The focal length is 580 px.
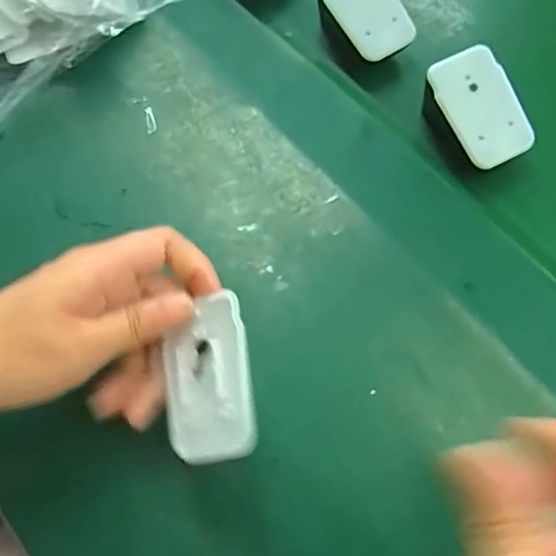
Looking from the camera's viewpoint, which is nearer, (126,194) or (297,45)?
(126,194)

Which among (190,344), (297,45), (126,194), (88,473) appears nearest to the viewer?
(190,344)

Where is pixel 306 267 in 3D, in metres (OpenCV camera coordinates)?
(0.016, -0.006, 0.333)

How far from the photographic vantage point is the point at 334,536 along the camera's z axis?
0.343 m

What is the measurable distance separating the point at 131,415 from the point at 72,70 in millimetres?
227

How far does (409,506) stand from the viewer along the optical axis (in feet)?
1.111

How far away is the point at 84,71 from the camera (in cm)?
36.9

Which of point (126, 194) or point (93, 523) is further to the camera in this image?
point (126, 194)

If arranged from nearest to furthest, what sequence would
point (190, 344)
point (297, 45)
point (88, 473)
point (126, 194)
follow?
point (190, 344), point (88, 473), point (126, 194), point (297, 45)

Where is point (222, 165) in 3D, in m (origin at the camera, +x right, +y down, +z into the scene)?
(-0.034, -0.069, 0.351)

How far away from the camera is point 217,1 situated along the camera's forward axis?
0.396 meters

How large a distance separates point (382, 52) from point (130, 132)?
16.8cm

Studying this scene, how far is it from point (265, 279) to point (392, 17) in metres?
0.183

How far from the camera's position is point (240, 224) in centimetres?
33.9

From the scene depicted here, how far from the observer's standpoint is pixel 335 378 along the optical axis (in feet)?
1.121

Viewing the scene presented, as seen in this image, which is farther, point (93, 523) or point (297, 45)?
point (297, 45)

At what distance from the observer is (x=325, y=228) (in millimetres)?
338

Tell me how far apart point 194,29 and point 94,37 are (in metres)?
0.067

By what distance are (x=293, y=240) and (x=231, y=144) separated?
0.246 ft

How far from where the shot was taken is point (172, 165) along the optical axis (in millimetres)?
352

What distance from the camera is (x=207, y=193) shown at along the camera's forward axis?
13.62 inches

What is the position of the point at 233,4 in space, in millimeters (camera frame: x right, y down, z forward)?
(-31, -190, 394)

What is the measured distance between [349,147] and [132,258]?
169 millimetres
